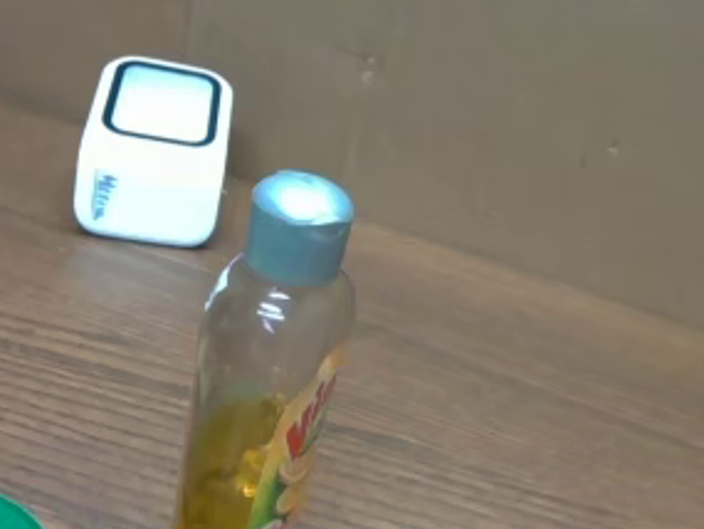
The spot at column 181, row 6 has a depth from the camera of 63.4 centimeters.
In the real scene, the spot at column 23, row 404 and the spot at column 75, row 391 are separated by 2.4 centimeters, point to point.
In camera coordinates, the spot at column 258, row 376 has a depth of 24.5 centimeters.
